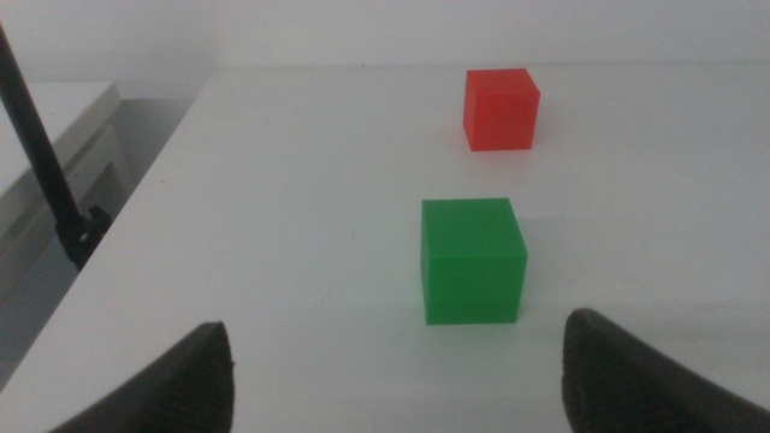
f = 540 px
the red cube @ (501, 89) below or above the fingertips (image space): Above.
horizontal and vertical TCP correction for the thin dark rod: 10.1 inches to the left / 0.2 inches up.
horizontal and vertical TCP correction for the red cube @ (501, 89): 3.4 inches to the right / 0.2 inches up.
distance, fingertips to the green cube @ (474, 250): 6.0 inches.
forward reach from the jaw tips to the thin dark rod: 11.2 inches.
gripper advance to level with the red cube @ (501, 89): 13.0 inches.
